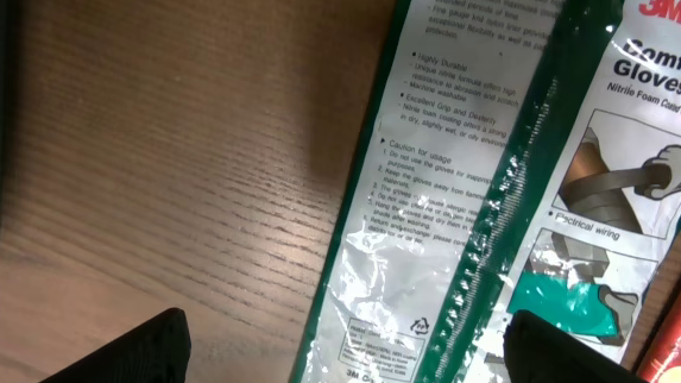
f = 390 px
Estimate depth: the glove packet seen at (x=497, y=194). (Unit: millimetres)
148 millimetres
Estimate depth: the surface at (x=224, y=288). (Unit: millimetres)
183 millimetres
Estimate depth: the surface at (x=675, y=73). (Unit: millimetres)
130 millimetres
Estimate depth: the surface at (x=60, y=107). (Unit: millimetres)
171 millimetres
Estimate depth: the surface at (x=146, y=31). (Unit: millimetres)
160 millimetres
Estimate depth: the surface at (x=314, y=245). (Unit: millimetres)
173 millimetres
